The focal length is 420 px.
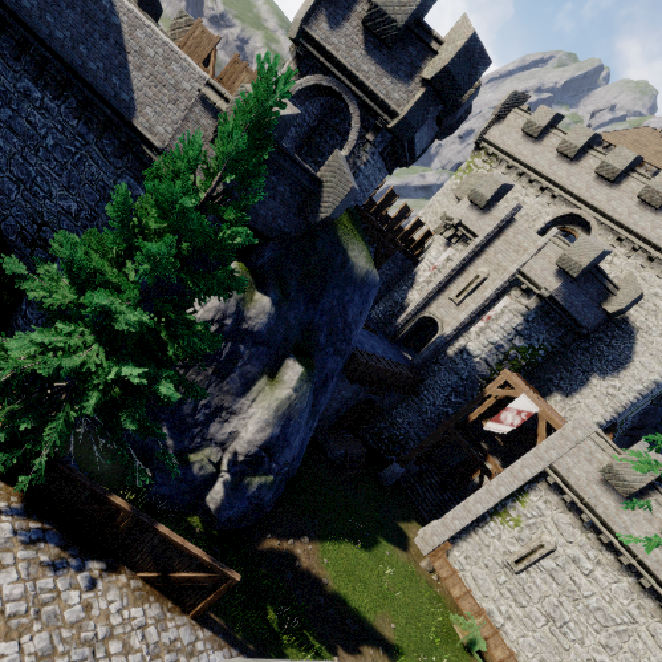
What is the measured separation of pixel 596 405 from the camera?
1016 inches

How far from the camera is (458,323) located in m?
26.5

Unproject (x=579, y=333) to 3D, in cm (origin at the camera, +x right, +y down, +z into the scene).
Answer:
(1401, 20, 2512)

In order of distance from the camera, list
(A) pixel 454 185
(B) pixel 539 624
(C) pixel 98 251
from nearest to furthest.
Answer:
(C) pixel 98 251, (B) pixel 539 624, (A) pixel 454 185

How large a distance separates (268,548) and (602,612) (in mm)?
15181

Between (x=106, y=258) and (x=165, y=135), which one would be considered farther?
(x=165, y=135)

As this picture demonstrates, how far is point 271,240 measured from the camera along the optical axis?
14.9m

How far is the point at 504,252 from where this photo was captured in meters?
26.5

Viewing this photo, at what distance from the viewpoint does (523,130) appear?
1223 inches

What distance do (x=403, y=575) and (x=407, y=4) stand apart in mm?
23071

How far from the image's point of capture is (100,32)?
12995 mm

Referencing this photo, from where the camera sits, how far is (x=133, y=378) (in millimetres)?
7578

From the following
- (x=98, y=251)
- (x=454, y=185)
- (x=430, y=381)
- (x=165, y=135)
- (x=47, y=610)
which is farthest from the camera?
(x=454, y=185)

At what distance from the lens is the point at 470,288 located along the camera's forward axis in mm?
26986

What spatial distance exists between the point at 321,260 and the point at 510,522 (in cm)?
1633

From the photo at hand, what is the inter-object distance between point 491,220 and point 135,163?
20.7m

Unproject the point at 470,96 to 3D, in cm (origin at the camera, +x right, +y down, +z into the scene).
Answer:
(530, -903, 1717)

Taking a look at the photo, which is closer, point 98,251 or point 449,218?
point 98,251

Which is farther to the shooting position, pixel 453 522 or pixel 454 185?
pixel 454 185

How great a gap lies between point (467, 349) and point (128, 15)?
22.5m

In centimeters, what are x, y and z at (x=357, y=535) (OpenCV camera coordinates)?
(121, 972, 1987)

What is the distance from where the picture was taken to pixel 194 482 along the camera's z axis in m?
13.9

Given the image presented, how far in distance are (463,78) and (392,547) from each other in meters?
20.4
